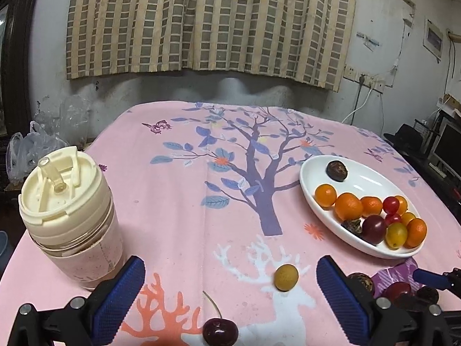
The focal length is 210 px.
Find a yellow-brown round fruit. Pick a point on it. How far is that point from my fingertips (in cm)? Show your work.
Where the fingertips would meet: at (229, 255), depth ≈ 13.1 cm
Yellow-brown round fruit: at (286, 277), depth ≈ 19.7 cm
Ahead = object depth - fingertip depth = 19.7 - 13.1 = 6.6 cm
Right of the fingertips ≈ 5.6 cm
Down from the fingertips ≈ 4.3 cm
Distance = sqrt(ahead^2 + right^2 + down^2) = sqrt(6.6^2 + 5.6^2 + 4.3^2) = 9.7 cm
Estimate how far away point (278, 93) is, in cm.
100.8
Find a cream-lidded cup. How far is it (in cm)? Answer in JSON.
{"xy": [70, 217], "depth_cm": 11.0}
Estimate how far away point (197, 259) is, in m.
0.220
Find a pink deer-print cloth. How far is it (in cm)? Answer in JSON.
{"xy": [198, 186], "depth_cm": 31.5}
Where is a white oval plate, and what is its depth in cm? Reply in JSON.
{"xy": [309, 176], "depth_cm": 34.5}
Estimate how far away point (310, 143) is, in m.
0.490
